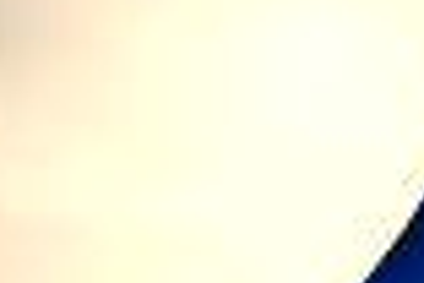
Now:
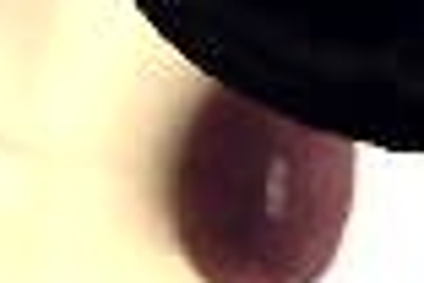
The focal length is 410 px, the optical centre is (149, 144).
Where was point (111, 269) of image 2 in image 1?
out of view
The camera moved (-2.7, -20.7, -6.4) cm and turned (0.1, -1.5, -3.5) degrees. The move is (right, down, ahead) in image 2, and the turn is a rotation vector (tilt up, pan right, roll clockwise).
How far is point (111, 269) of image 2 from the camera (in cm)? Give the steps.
Same point in image 1: out of view, so can't triangulate
Estimated depth: about 20.0 cm
